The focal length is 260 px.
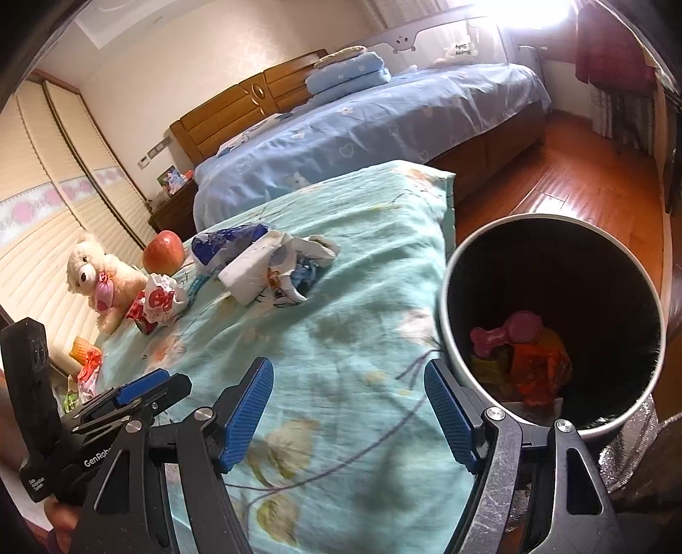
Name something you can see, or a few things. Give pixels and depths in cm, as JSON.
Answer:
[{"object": "trash bin", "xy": [550, 324], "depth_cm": 25.1}]

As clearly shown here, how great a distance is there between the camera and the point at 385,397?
0.431ft

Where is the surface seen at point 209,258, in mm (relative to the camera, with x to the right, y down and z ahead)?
(-167, -42, 287)

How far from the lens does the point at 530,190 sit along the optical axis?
2.876 ft

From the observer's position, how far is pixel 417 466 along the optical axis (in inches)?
4.11

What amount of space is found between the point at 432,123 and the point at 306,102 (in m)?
2.164

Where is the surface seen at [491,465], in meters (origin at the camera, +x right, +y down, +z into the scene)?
(0.039, 0.047, 0.051)

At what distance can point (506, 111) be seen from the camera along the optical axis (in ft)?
2.489

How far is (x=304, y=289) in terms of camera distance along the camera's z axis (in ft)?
0.698

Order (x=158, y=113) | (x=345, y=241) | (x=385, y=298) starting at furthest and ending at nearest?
(x=158, y=113) > (x=345, y=241) > (x=385, y=298)

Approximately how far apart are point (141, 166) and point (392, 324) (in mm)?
2767

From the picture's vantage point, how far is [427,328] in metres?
0.157

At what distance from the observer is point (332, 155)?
55.8cm

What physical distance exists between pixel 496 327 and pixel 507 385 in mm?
73

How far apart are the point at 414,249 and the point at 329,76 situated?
1.710 meters

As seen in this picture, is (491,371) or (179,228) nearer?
(491,371)

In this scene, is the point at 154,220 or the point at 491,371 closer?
the point at 491,371

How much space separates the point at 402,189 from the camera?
272mm
